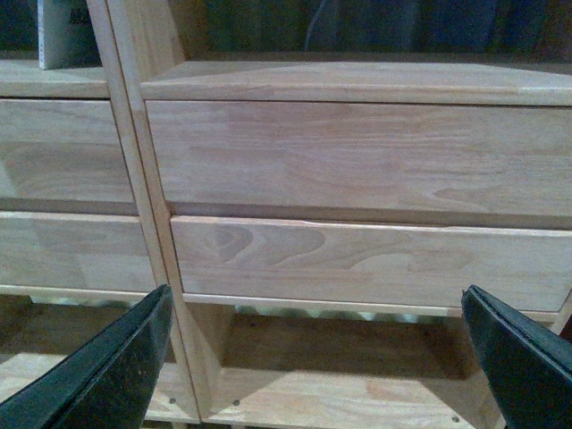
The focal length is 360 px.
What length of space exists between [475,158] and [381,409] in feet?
2.014

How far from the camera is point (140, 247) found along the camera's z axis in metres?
0.515

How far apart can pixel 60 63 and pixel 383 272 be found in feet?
1.726

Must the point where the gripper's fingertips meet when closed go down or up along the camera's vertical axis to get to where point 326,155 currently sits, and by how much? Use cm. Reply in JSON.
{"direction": "up", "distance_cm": 9.6}

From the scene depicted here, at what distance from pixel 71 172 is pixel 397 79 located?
16.52 inches

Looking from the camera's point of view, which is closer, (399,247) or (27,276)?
(399,247)

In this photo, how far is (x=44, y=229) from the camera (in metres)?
0.511

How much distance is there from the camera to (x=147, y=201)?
1.531 ft

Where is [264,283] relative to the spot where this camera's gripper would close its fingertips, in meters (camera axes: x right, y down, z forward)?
(-0.040, 0.075, 0.433)

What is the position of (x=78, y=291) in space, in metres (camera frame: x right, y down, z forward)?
(-0.337, 0.119, 0.571)

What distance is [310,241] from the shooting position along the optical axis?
0.485 meters

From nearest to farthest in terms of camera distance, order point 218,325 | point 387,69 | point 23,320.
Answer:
1. point 387,69
2. point 218,325
3. point 23,320

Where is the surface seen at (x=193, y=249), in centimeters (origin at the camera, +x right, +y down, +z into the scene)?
(-13.3, 4.5, 51.0)

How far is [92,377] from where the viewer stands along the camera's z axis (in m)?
0.066

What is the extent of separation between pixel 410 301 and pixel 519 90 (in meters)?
0.310

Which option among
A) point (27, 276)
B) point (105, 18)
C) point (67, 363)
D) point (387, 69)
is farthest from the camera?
point (27, 276)

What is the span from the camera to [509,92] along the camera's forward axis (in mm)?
369

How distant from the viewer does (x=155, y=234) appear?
49.5 centimetres

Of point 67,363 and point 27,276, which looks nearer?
point 67,363

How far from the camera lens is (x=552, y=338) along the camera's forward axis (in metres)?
0.076

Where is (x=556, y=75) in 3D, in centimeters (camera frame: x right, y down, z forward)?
(32.7, -17.3, 42.7)

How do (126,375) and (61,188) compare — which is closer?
(126,375)

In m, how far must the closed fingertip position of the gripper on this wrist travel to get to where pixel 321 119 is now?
0.323

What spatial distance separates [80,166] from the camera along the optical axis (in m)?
0.452

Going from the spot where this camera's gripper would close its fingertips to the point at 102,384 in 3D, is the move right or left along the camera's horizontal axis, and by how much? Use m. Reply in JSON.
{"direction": "left", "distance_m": 0.044}

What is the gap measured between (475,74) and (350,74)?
0.156 metres

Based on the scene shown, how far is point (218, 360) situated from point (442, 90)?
0.736m
